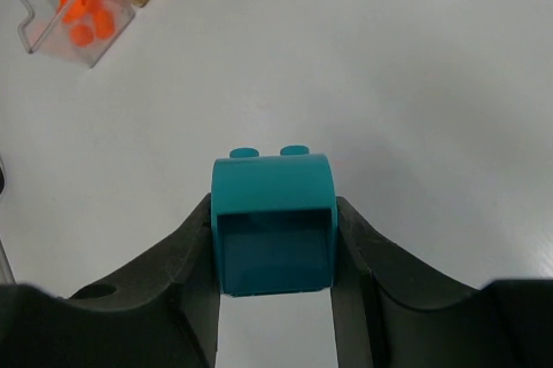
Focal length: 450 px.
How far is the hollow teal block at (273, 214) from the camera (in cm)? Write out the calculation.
Real span ≈ 3.6 cm
Edge pixels: (271, 156), (277, 292)
Span in the image = √((277 − 271)² + (292 − 156)²) = 136 px
Distance from the camera = focal length × real span ÷ span in the image = 450 × 3.6 ÷ 136 = 11.9 cm
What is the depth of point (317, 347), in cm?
29.2
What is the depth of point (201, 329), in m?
0.094
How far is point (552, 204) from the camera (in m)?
0.244
